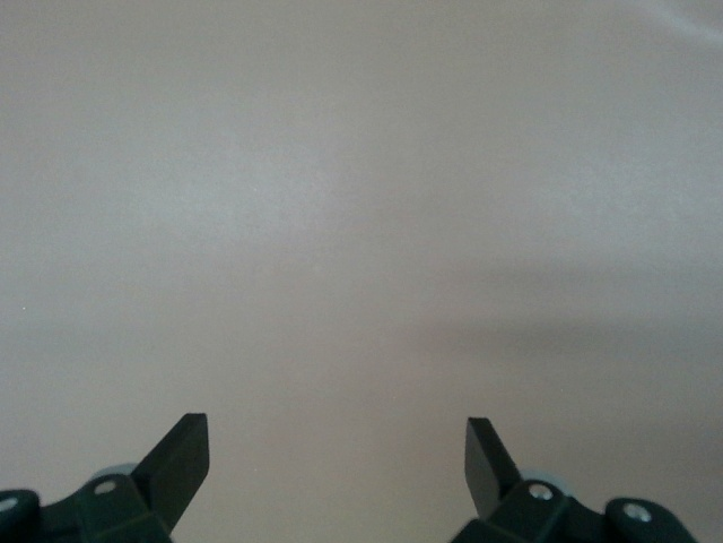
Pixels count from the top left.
I need to know: is the spot at pixel (196, 37) over 1400 mm from the camera? Yes or no? -> No
I need to know: is the spot at pixel (566, 369) over 250 mm from the camera? Yes or no? -> Yes
I need to know: is the spot at pixel (298, 236) over 300 mm from the camera? Yes or no? -> Yes
I need to know: is the spot at pixel (111, 509) over 190 mm from the camera? Yes or no? -> No
I need to know: is the spot at pixel (496, 462) over 240 mm from the camera? Yes or no? -> No
I need to know: is the spot at pixel (463, 19) over 230 mm from the camera? Yes or no? -> Yes
What's the z-distance of the spot at pixel (223, 234) from the camera? Use a full sentence. -> From the viewpoint of this photo, the spot at pixel (223, 234) is 610 mm away.
